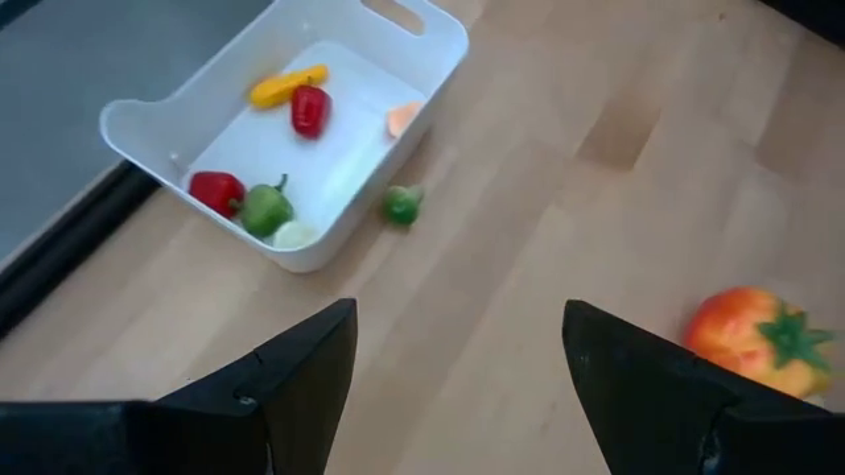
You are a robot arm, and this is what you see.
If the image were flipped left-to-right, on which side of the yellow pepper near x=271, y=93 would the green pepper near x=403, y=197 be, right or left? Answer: Left
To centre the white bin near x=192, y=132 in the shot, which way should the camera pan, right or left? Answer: Left
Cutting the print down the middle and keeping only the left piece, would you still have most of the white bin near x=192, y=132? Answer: Yes
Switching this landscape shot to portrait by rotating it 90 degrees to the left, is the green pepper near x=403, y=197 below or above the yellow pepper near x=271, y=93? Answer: Above
